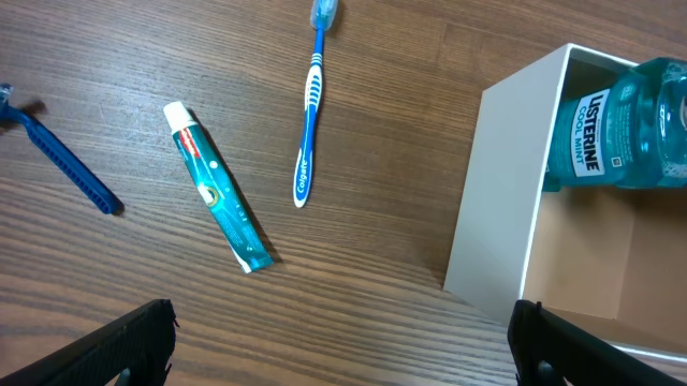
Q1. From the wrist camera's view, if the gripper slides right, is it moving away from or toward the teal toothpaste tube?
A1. away from

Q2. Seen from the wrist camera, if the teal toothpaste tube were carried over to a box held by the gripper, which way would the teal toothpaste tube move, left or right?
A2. right

